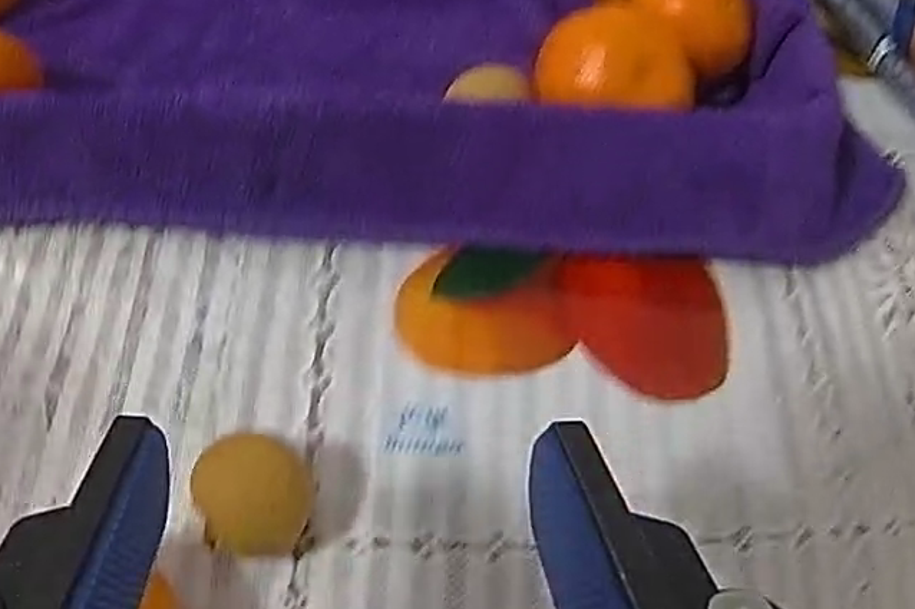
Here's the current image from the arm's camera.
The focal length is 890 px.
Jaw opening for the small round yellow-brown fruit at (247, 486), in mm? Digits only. 24
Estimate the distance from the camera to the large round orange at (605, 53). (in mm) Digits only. 217
